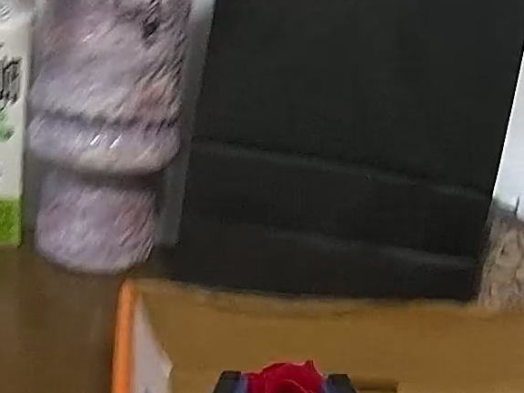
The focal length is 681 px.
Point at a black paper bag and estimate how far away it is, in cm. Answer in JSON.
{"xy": [356, 106], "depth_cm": 53.6}
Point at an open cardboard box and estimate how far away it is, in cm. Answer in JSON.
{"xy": [366, 342], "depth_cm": 45.6}
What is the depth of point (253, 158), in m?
0.545
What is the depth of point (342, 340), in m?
0.453
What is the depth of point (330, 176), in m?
0.552
